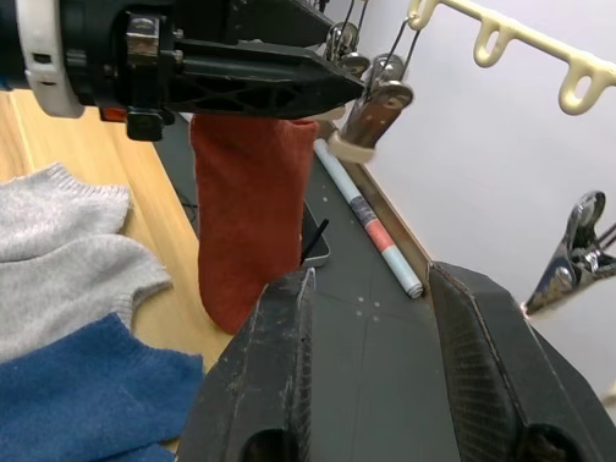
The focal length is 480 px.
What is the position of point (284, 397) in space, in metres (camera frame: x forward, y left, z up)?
(0.062, 0.003, -0.021)

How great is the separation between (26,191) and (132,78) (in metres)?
0.284

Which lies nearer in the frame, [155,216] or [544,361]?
[544,361]

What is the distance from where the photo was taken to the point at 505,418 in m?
0.061

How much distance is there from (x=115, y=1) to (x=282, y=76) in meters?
0.055

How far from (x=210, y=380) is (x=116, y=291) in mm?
290

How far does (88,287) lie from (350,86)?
246mm

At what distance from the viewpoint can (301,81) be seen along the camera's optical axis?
0.164m

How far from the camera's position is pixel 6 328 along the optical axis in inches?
11.69

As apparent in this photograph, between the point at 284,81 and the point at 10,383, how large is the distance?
22.4cm

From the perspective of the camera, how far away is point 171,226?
40.6 centimetres

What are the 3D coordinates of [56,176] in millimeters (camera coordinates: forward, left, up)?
(404, 207, 45)

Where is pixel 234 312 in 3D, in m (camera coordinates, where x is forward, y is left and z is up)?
(0.315, 0.047, -0.052)

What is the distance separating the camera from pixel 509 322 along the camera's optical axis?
71 mm

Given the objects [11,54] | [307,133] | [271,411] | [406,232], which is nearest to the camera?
[271,411]

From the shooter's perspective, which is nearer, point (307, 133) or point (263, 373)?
point (263, 373)

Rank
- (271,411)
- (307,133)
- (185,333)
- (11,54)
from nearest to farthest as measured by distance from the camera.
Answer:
(271,411), (11,54), (307,133), (185,333)

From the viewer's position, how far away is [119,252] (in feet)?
1.154

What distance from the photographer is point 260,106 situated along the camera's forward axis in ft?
0.566

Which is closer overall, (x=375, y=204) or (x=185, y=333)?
(x=185, y=333)

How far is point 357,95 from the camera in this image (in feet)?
0.600

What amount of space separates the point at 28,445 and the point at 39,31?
0.206 meters

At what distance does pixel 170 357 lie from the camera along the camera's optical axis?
0.306m
